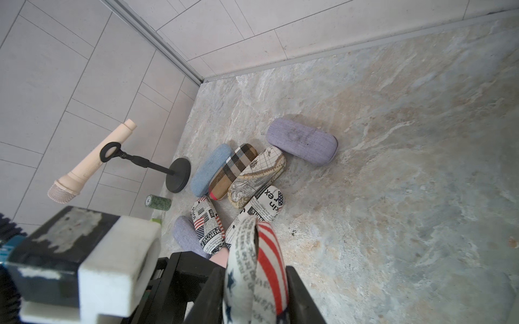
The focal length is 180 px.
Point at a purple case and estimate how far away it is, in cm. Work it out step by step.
Position in the image: (300, 139)
Edge pixels: (268, 128), (335, 154)
Apparent size = sqrt((335 - 268)^2 + (154 - 128)^2) = 72 px
Physical size: about 16.0 cm
Depth = focal length * physical size / apparent size = 180 * 16.0 / 72 = 40.0 cm
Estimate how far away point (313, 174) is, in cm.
37.2
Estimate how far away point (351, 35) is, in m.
0.387
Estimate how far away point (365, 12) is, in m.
0.344
